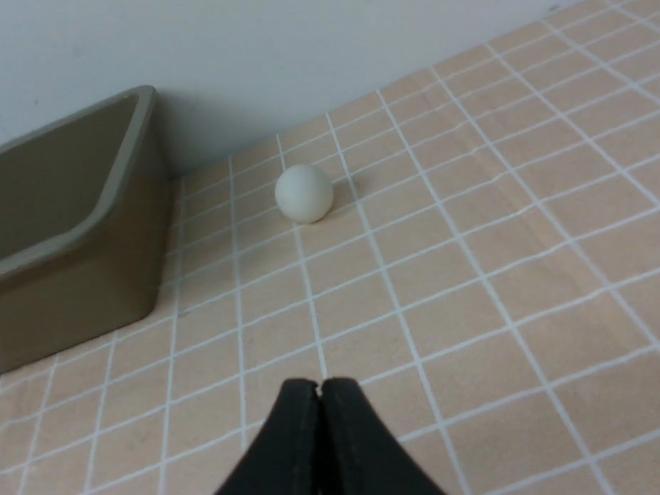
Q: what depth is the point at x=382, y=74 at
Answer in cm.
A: ~56.9cm
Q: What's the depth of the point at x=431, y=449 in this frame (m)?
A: ~0.277m
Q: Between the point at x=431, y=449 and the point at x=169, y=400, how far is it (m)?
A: ~0.163m
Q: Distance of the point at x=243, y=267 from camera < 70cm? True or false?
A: True
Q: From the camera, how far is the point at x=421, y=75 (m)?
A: ~0.560m
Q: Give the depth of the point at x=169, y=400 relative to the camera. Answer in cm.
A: ~36.7cm
